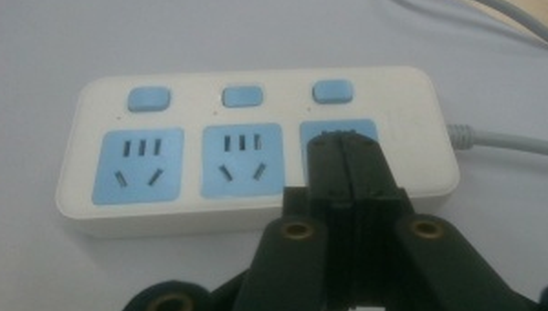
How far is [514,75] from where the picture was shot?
0.229 metres

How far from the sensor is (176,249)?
183 mm

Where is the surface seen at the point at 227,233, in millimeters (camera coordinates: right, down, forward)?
(-21, 35, 186)

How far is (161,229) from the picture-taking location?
17.5cm

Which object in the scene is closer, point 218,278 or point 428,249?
point 428,249

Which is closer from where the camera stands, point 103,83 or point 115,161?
point 115,161

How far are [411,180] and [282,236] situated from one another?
10.9 centimetres

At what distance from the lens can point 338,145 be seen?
111mm

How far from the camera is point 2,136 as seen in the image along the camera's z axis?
21.2 centimetres

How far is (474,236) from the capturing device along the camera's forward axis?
0.182 m

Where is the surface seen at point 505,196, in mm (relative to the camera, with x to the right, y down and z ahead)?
(116, 21, 192)

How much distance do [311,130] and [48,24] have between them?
18.5cm

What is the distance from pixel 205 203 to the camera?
0.161m

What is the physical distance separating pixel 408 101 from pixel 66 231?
6.61 inches

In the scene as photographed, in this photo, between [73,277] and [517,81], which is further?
[517,81]

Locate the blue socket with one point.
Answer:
(338, 125)

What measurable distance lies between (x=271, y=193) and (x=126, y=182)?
5.9 cm

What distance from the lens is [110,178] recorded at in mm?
167
